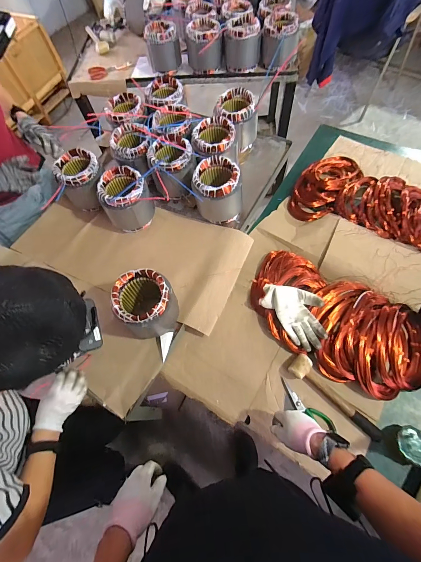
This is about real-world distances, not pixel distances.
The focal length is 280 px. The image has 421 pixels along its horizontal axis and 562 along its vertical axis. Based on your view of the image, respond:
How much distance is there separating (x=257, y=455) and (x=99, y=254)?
1.20 metres

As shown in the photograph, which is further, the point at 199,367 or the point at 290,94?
the point at 290,94

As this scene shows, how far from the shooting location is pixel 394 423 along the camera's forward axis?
72.0 centimetres

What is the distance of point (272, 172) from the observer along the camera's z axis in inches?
41.43

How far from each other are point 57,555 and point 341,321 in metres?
1.63

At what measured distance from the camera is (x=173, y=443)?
1423 millimetres

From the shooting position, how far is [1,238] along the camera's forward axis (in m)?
0.99

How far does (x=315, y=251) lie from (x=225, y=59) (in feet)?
3.59

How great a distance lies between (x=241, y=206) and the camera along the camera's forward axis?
3.210 ft

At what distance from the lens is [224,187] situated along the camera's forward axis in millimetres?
836

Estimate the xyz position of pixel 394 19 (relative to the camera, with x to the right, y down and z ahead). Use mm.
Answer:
(1260, -1794, 1918)

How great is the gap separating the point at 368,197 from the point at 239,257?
51.9cm

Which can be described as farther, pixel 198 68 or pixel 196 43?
pixel 198 68

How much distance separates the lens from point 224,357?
2.663 feet

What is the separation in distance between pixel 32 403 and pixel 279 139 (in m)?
1.21

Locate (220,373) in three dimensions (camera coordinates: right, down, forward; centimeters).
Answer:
(2.9, 26.2, 79.6)

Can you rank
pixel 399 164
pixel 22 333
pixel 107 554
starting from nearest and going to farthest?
pixel 22 333
pixel 107 554
pixel 399 164

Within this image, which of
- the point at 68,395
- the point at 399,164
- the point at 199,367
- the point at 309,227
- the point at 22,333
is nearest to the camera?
the point at 22,333

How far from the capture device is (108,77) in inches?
56.14

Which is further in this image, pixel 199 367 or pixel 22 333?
pixel 199 367

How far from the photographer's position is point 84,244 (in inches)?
38.87

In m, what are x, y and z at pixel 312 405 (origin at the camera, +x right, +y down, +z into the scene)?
(0.271, 0.332, 0.744)

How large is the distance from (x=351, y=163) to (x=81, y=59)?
5.036 ft
